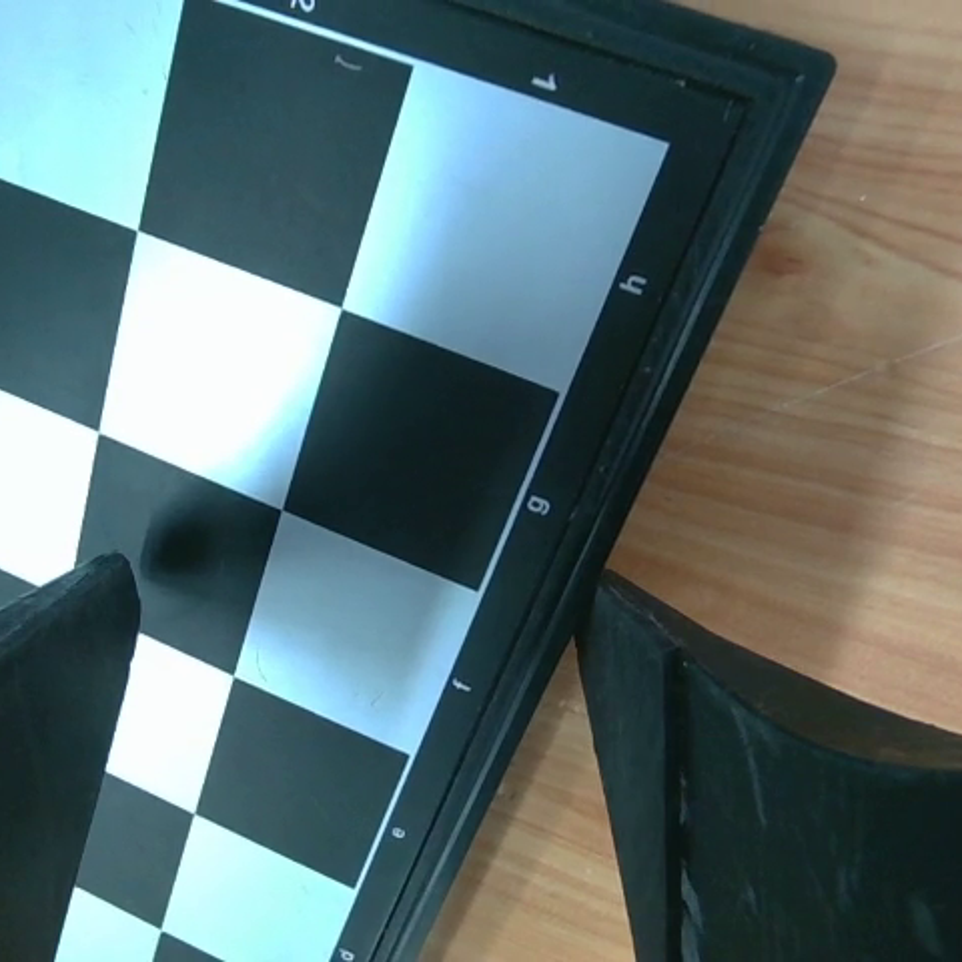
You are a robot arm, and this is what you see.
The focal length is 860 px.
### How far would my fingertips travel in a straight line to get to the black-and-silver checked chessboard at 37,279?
7.6cm.

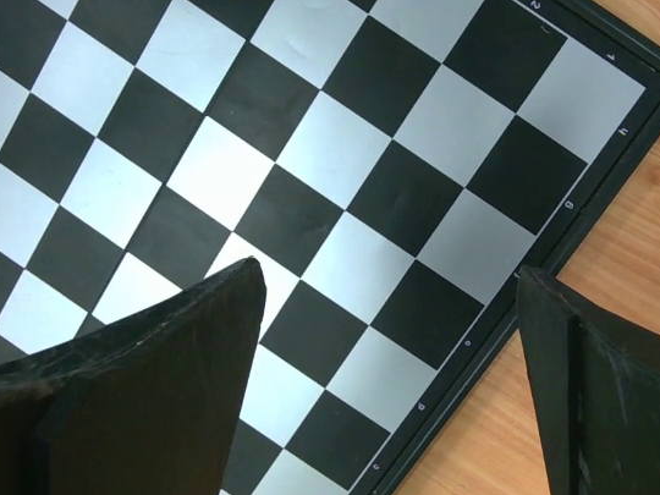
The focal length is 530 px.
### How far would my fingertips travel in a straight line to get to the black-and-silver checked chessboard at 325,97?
9.6cm.

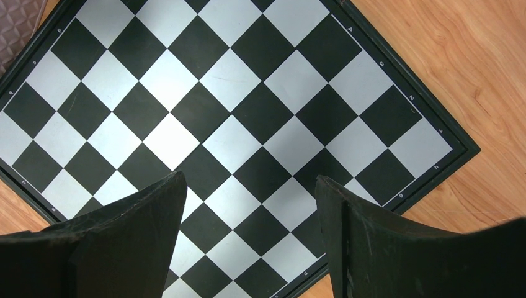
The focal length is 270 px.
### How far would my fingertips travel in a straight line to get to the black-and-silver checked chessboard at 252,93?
8.7cm.

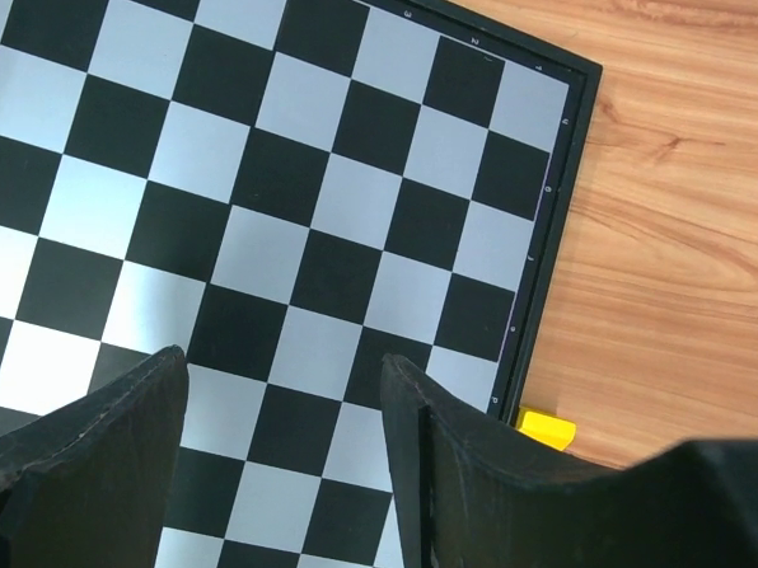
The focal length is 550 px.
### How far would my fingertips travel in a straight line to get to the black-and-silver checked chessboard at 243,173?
11.7cm.

